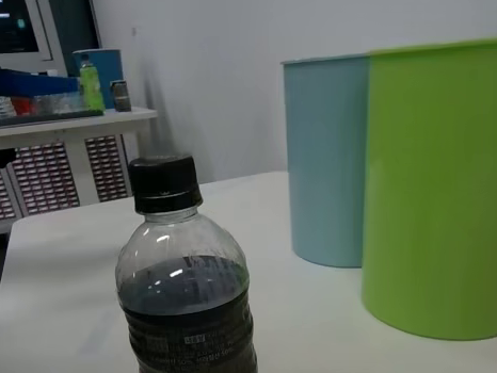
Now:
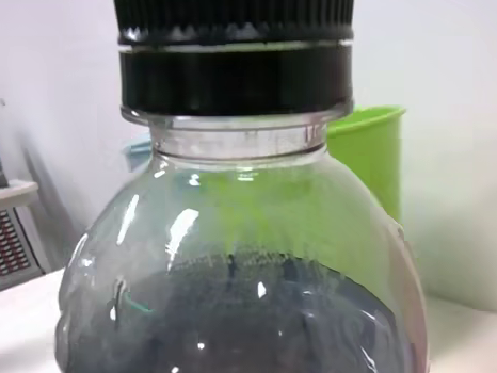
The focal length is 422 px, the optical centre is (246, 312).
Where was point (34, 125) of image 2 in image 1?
[161, 54]
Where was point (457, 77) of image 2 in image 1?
out of view
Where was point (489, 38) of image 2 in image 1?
out of view
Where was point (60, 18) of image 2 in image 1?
out of view
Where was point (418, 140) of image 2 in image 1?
out of view
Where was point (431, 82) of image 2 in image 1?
out of view
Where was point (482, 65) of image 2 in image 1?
out of view
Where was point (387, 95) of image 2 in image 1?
out of view
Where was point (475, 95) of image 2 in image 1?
out of view
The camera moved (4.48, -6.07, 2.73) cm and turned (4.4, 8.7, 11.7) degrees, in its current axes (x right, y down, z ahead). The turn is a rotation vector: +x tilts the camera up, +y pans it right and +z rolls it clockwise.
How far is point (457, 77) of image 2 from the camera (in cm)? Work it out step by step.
Match in image 1: out of view, so can't triangulate
Depth by eye ≈ 37.9 cm
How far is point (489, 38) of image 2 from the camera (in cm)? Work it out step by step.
Match in image 1: out of view, so can't triangulate
Depth by eye ≈ 34.9 cm
